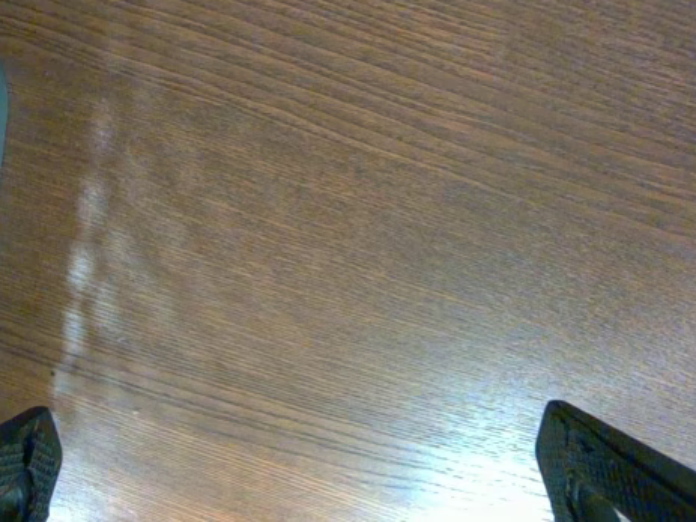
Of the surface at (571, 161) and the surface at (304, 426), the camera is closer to the surface at (571, 161).
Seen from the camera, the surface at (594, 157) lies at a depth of 0.22 meters.
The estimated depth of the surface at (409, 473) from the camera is 0.27 meters.
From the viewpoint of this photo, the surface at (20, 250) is 0.24 meters away.
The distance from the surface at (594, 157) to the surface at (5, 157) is 0.28 meters.
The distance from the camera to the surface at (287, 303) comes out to 0.24 meters.
